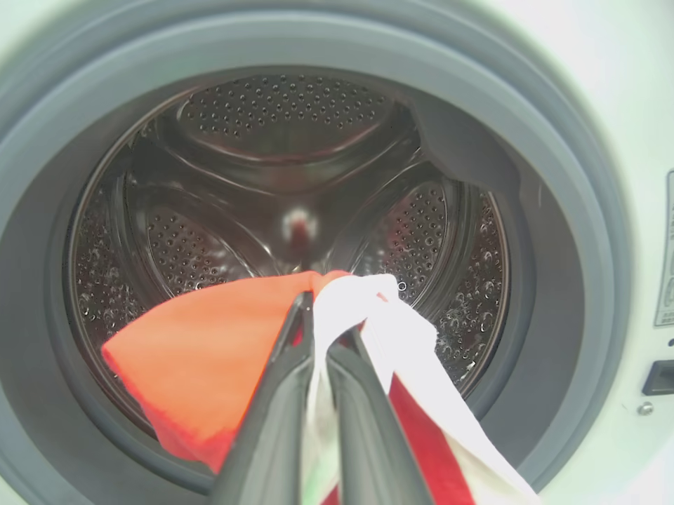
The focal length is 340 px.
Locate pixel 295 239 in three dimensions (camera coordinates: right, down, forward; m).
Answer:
(-0.058, -0.016, 0.475)

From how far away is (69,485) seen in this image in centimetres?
16.3

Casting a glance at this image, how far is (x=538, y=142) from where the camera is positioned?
0.407 feet

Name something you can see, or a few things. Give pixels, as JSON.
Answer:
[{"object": "grey rubber ring", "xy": [578, 231]}]

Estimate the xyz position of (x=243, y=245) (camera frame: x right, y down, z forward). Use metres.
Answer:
(-0.134, -0.009, 0.487)

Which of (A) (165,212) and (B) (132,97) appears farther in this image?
(A) (165,212)

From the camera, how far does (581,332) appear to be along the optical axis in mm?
156

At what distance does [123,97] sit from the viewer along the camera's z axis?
11.4 centimetres

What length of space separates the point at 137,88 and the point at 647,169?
192 mm

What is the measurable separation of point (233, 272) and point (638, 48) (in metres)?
0.468

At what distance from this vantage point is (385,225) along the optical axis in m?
0.478

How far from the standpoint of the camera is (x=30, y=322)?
6.53 inches

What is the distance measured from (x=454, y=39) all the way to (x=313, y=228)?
370 millimetres

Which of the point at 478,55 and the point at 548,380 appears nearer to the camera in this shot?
the point at 478,55

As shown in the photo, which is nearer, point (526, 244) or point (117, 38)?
point (117, 38)

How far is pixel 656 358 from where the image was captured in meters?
0.169

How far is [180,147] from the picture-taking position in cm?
44.2

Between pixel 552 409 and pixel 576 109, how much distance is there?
0.144 m
